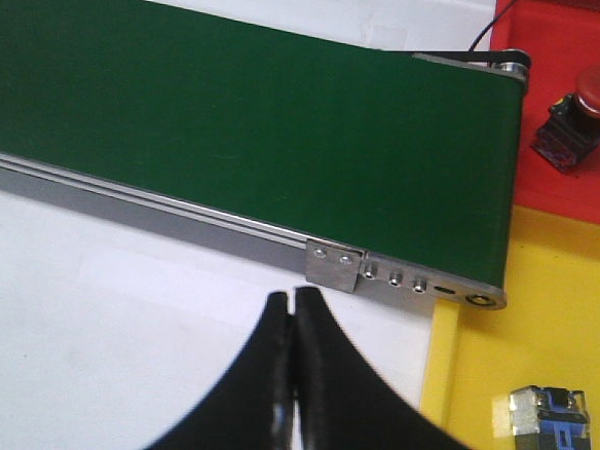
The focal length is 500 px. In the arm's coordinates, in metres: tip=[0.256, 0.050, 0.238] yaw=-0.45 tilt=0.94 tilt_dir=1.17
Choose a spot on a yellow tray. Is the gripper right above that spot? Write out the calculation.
Yellow tray: at (556, 336)
Spot straight below the gripper: (326, 446)
Offset right in the picture ≈ 0.151 m
Offset up in the picture ≈ 0.058 m
Picture right, in the arm's axes = (cos(yaw), sin(yaw)) = (cos(-0.45), sin(-0.45)) = (0.900, -0.435)
Picture up, in the arm's axes = (-sin(yaw), cos(yaw)) = (0.435, 0.900)
Move = offset right × picture right + offset up × picture up = 0.151 × (0.900, -0.435) + 0.058 × (0.435, 0.900) = (0.161, -0.013) m
Goal = tip + move = (0.256, 0.050) + (0.161, -0.013) = (0.417, 0.037) m
Distance to move = √(0.161² + (-0.013)²) = 0.162 m
Lined up (within 0.02 m)? 0.162 ≥ 0.02, so no
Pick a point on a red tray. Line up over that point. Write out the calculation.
Red tray: at (565, 21)
Spot straight below the gripper: (326, 446)
Offset right in the picture ≈ 0.230 m
Offset up in the picture ≈ 0.329 m
Picture right, in the arm's axes = (cos(yaw), sin(yaw)) = (cos(-0.45), sin(-0.45)) = (0.900, -0.435)
Picture up, in the arm's axes = (-sin(yaw), cos(yaw)) = (0.435, 0.900)
Move = offset right × picture right + offset up × picture up = 0.230 × (0.900, -0.435) + 0.329 × (0.435, 0.900) = (0.350, 0.196) m
Goal = tip + move = (0.256, 0.050) + (0.350, 0.196) = (0.606, 0.246) m
Distance to move = √(0.350² + 0.196²) = 0.401 m
Lined up before moving (within 0.02 m)? 0.401 ≥ 0.02, so no
